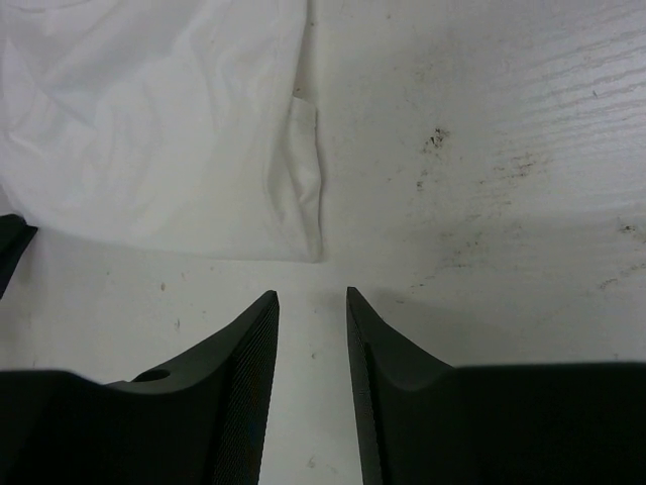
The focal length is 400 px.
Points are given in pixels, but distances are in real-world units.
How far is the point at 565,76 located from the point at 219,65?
16.1cm

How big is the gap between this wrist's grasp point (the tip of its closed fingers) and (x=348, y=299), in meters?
0.016

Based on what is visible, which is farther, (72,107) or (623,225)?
(72,107)

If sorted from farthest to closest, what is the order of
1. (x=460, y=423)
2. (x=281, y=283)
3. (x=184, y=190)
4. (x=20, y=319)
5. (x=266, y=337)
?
(x=20, y=319) → (x=184, y=190) → (x=281, y=283) → (x=266, y=337) → (x=460, y=423)

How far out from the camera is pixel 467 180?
0.477ft

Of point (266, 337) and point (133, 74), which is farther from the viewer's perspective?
point (133, 74)

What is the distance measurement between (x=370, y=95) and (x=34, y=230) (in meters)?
0.354

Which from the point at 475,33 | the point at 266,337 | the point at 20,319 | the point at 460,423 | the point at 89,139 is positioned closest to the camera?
the point at 460,423

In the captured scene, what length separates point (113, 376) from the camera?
1.043 feet

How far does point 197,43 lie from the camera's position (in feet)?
0.703

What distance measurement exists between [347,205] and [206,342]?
9.7 centimetres

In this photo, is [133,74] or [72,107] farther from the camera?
[72,107]

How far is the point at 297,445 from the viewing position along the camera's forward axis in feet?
0.697

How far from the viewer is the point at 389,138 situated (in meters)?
0.161

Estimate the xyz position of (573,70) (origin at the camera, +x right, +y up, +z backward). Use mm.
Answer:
(78, 55, -123)

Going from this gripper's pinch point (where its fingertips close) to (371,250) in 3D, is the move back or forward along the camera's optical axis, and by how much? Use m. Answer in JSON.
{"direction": "forward", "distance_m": 0.022}

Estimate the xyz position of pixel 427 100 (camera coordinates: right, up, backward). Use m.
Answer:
(0.039, 0.055, -0.150)

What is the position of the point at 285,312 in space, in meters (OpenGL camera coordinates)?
(-0.020, -0.034, -0.204)

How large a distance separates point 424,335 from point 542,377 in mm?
134

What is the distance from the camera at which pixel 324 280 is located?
0.615 ft

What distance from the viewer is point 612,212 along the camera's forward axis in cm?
12.3

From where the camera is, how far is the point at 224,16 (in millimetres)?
201

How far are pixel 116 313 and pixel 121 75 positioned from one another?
6.74 inches

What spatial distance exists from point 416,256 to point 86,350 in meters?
0.314

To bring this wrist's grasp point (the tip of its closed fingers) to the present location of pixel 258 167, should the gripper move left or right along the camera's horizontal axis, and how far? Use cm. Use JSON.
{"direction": "left", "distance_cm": 2.8}

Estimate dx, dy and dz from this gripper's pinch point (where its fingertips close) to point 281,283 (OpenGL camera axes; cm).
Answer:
(-1.7, 0.0, -5.4)

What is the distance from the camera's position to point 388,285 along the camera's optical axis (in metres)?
0.169
